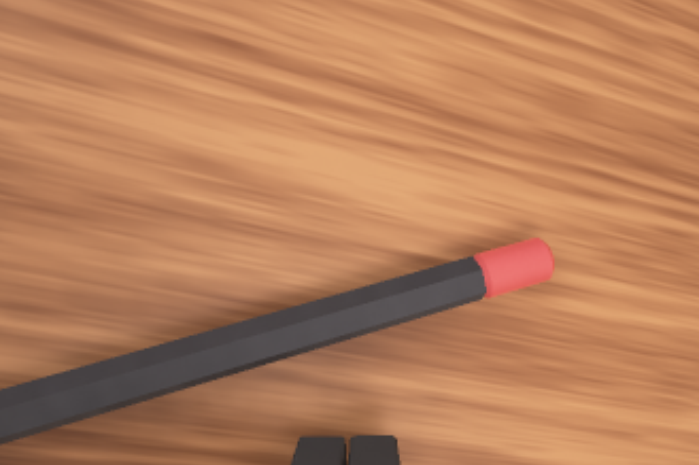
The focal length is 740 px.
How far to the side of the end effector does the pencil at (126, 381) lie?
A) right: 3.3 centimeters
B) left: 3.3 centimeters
B) left: 3.3 centimeters
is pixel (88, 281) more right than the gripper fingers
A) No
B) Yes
A) No
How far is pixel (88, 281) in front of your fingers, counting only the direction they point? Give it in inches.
0.3 inches.
